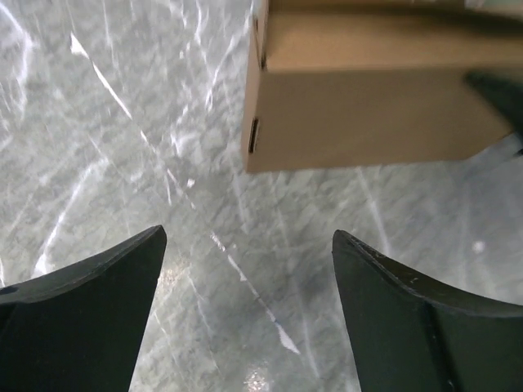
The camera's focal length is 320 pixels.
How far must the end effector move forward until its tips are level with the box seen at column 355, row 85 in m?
0.059 meters.
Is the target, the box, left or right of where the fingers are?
Right.
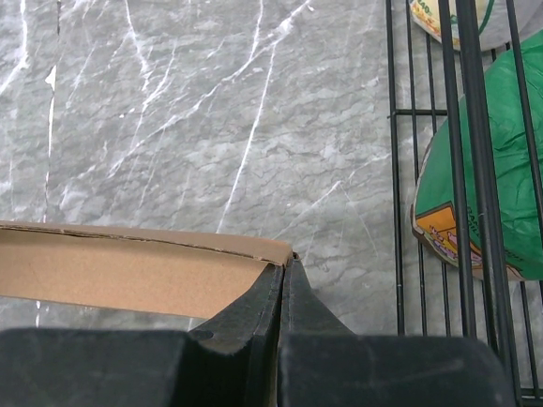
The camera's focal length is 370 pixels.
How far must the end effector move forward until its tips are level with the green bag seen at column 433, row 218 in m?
0.064 meters.
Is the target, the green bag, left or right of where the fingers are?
Right.
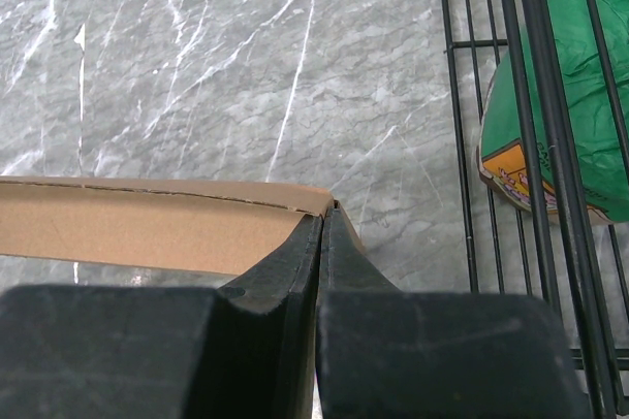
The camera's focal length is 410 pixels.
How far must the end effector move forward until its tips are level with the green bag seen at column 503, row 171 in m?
0.061 meters.
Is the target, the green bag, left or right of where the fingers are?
Right.
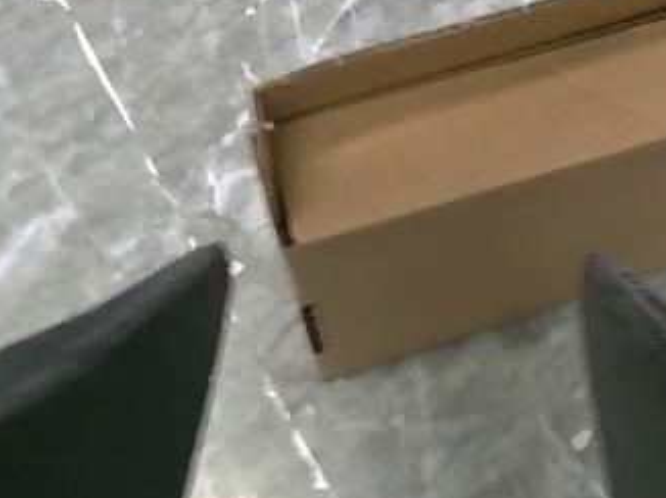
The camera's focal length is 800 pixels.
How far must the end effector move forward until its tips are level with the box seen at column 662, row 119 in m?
0.052 meters.
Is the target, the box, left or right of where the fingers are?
Right.
